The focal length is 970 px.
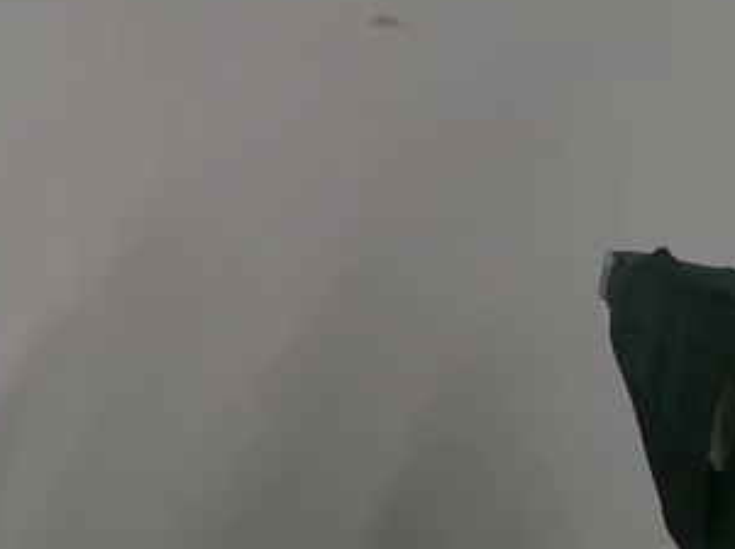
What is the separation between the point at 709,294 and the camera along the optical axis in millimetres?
87

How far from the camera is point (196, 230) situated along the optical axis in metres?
0.179

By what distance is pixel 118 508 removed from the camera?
140 millimetres

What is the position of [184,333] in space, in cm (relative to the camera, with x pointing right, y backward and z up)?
(-3.1, -16.5, -1.0)

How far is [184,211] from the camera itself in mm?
182

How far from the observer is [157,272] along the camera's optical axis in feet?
0.567

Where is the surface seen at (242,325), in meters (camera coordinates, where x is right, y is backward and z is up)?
(-0.022, -0.166, -0.009)

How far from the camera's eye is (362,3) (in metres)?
0.221

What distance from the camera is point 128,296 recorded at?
0.553 ft

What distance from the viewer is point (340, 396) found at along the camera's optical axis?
15.8 centimetres

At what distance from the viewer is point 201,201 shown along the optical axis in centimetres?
18.3
